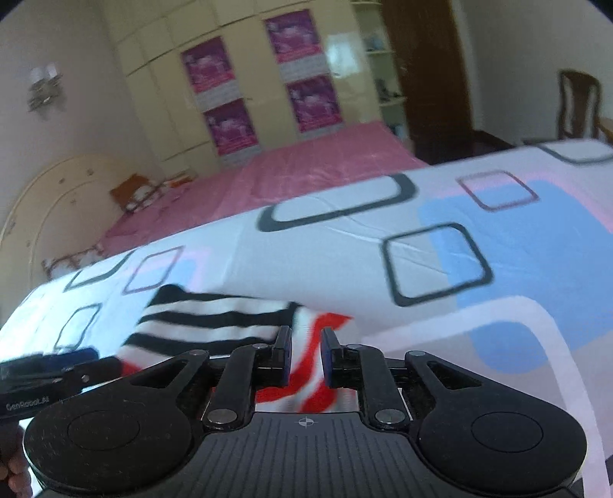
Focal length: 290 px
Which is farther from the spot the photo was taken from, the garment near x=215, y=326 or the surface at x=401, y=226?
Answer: The surface at x=401, y=226.
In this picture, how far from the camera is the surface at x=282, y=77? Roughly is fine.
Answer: 199 cm.
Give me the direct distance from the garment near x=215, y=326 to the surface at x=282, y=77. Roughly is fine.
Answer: 237 cm.
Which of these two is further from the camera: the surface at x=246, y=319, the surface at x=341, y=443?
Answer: The surface at x=246, y=319.
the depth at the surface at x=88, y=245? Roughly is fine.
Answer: 137 cm.
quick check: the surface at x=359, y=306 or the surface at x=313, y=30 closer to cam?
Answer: The surface at x=359, y=306.
